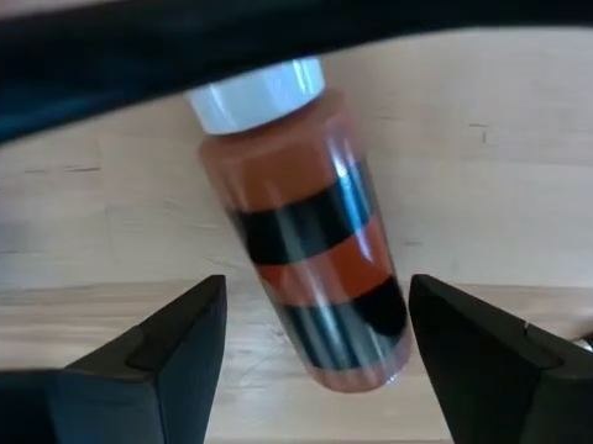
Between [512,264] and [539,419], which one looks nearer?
[539,419]

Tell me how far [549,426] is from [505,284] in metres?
0.084

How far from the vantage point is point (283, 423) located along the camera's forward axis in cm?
16.9

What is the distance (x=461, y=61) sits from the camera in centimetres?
9.8

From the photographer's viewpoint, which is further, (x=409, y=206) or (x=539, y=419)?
(x=409, y=206)

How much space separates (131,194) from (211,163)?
3.7 centimetres

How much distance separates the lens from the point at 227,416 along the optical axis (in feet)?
0.538

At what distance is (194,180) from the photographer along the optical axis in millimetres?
108

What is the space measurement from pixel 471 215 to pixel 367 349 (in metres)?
0.055

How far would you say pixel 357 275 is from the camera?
3.49 inches

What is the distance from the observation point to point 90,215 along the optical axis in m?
0.111

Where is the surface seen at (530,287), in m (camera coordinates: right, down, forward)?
(0.081, 0.023, 0.139)

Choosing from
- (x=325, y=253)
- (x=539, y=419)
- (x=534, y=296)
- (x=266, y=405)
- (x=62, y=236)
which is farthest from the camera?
(x=266, y=405)

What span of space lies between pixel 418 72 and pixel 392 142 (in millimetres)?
18

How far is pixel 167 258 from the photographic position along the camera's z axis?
0.396ft

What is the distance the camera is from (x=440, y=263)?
0.428 feet

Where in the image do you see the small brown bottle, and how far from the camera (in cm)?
(305, 234), 8.4 cm

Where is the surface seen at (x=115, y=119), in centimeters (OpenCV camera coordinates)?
(-4.5, -2.6, 9.8)
